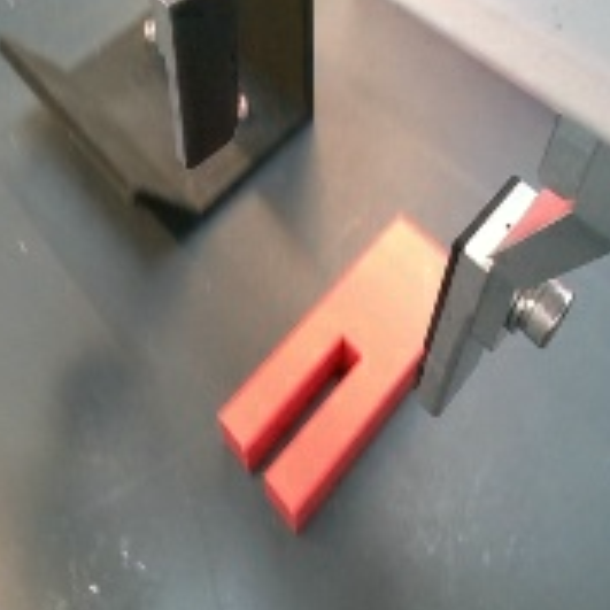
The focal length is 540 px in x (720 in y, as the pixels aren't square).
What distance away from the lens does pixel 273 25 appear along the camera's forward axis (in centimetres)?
26.4

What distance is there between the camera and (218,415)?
0.193m

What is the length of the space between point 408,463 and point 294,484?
46 millimetres

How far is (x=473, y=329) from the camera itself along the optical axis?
116mm

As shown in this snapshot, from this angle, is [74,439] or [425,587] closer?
[425,587]

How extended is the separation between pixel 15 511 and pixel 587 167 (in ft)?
0.654

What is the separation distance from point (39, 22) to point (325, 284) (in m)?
0.238

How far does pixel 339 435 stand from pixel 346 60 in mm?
182

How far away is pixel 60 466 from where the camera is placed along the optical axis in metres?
0.200

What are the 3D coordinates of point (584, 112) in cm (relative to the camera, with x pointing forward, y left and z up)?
(6.8, -3.3, 1.7)

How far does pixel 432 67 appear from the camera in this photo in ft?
0.992

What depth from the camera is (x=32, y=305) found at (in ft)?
0.775

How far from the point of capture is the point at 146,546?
0.186 metres

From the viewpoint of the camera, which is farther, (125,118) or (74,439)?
(125,118)

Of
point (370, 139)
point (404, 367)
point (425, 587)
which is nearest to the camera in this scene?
point (425, 587)

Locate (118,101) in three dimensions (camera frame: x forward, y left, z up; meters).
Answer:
(0.287, 0.099, 0.081)

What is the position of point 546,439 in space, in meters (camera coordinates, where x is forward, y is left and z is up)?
(0.202, -0.089, -0.037)

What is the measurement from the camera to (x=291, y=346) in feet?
0.671

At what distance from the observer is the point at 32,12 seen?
1.123 ft

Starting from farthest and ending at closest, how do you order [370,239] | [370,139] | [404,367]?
[370,139] → [370,239] → [404,367]

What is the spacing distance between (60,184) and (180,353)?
0.106 m

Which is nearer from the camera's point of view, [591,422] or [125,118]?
[591,422]

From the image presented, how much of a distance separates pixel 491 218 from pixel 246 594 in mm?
123
